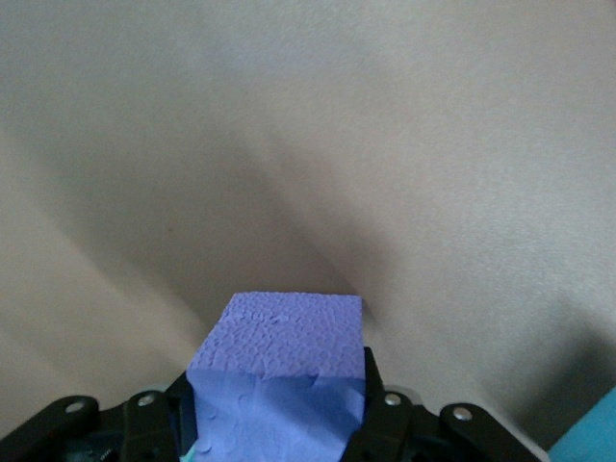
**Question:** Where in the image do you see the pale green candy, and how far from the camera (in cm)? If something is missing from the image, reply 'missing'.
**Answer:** missing

**Question:** Estimate the distance that separates point column 373, row 266 and point column 530, row 306. Answer in cm. Round it.
**Answer:** 7

**Question:** How far is point column 370, row 207 from me, looking through this camera? Answer in cm. Round it.
**Answer:** 16

